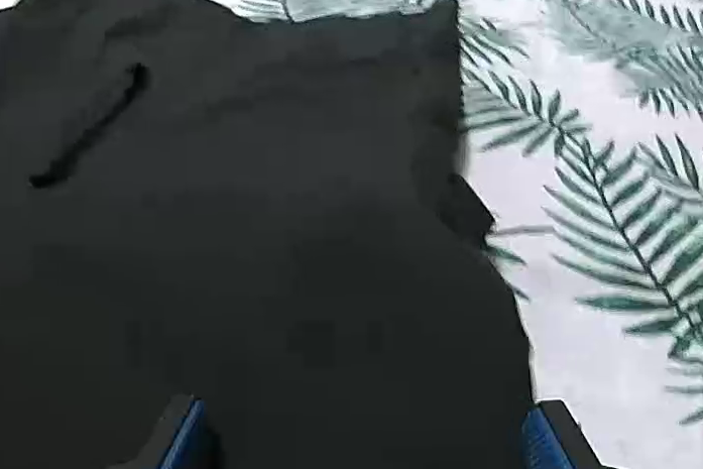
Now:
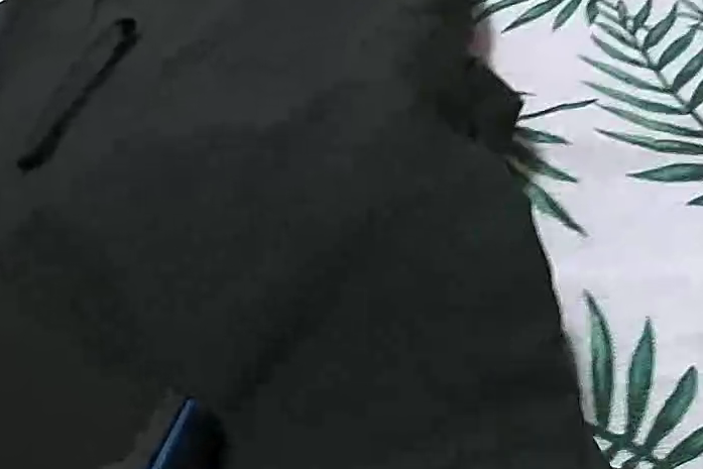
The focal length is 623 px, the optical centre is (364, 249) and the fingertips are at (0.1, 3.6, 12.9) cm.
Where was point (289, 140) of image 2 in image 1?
[302, 215]
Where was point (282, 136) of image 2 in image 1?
[296, 210]
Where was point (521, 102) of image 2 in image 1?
[492, 219]
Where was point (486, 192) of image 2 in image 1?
[478, 285]
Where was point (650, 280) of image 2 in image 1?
[586, 392]
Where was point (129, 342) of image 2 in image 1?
[134, 359]
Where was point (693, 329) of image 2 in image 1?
[619, 437]
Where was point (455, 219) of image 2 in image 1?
[452, 303]
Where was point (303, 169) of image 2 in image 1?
[313, 243]
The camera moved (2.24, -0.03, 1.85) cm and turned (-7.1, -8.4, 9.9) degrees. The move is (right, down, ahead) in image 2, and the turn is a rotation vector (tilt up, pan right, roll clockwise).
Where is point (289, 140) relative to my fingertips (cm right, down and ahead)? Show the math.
Same point in image 1: (302, 215)
Lens distortion: small
Corrected for the turn = (302, 215) rotated by (7.1, 8.4, -9.9) degrees = (381, 141)
Disparity in x = 381 - 289 = 92 px
Pixels from centre = 381 - 364 = 17 px
Depth = (focal length * move right - pixels from centre * move ahead) / disparity = (623 * 2.24 - 17 * 1.85) / 92 = (1395.52 - 31.45) / 92 = 1364.07 / 92 = 14.8 cm
Right of the camera = (x - centre x) * depth / focal length = (289 - 364) * 14.8 / 623 = -1.8 cm
Down from the camera = (y - centre y) * depth / focal length = (140 - 249) * 14.8 / 623 = -2.6 cm
Offset = (right, down, depth) - fingertips = (-1.8, -2.6, 14.8) - (0.1, 3.6, 12.9) = (-1.9, -6.2, 1.9) cm
Is that point where the fingertips would close? no
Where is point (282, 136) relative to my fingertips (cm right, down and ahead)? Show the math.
Same point in image 1: (296, 210)
Lens distortion: small
Corrected for the turn = (296, 210) rotated by (7.1, 8.4, -9.9) degrees = (374, 137)
Disparity in x = 374 - 282 = 92 px
Pixels from centre = 374 - 364 = 10 px
Depth = (focal length * move right - pixels from centre * move ahead) / disparity = (623 * 2.24 - 10 * 1.85) / 92 = (1395.52 - 18.5) / 92 = 1377.02 / 92 = 15.0 cm
Right of the camera = (x - centre x) * depth / focal length = (282 - 364) * 15.0 / 623 = -2.0 cm
Down from the camera = (y - centre y) * depth / focal length = (136 - 249) * 15.0 / 623 = -2.7 cm
Offset = (right, down, depth) - fingertips = (-2.0, -2.7, 15.0) - (0.1, 3.6, 12.9) = (-2.1, -6.3, 2.1) cm
Is that point where the fingertips would close? no
